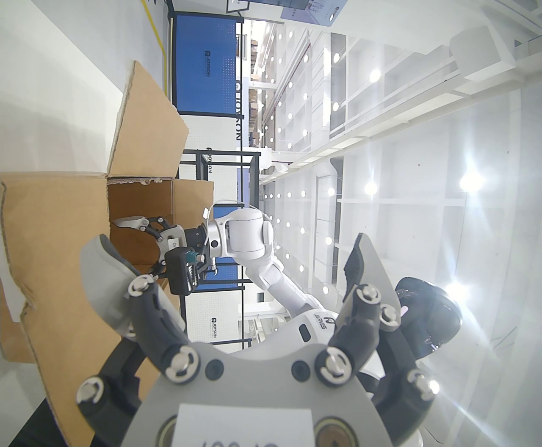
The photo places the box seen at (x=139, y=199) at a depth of 0.49m.
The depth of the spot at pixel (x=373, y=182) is 4.78m.
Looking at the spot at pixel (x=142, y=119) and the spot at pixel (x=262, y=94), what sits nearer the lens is the spot at pixel (x=142, y=119).
